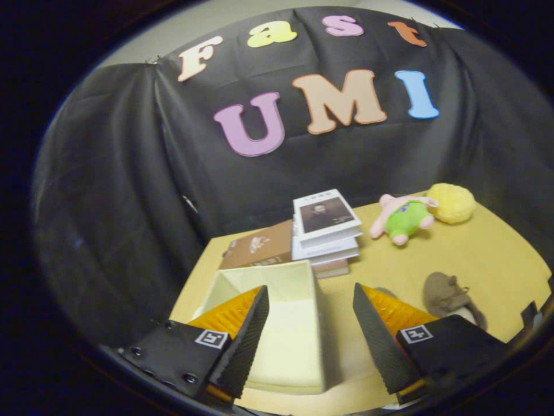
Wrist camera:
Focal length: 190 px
What's the straight distance from the brown book at pixel 258,247 over to the pale yellow storage box at pixel 285,329? Use cm. Just the number. 30
In this picture, how far from the camera is the yellow plush ball at pixel 450,202? Use cm. Just the number. 41
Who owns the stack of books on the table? The photo doesn't show who owns the books, so I can't tell.
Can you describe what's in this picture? A two-fingered gripper is held over a table with an open box, some books, soft toys and footwear, in front of a dark curtain with large letters on it.
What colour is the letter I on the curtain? The letter I is blue.
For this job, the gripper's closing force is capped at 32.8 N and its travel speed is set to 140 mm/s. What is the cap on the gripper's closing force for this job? The closing force is capped at 32.8 N.
How far is the brown shoe at pixel 449,297 from me, looking through this camera? Use cm. Just the number. 19
